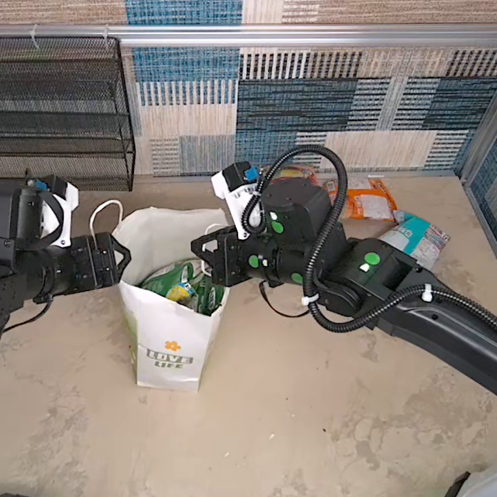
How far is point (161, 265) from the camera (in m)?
0.968
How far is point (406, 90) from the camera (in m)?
1.122
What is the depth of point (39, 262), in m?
0.565
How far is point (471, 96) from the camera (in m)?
1.126
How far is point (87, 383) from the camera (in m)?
0.921
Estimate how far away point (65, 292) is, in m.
0.624
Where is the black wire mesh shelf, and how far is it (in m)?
(34, 113), 1.129 m
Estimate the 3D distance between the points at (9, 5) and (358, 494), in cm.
101.7
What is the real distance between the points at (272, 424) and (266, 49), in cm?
70.8
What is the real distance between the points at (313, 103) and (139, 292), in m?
0.643
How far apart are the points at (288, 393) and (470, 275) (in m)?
0.482
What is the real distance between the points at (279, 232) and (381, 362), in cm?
51.7
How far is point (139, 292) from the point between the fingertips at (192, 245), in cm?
10.3
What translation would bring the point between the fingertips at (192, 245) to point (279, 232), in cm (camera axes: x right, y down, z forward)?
9.6, -2.0, -16.5
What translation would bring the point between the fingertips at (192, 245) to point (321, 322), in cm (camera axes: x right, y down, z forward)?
13.6, 7.3, -18.9
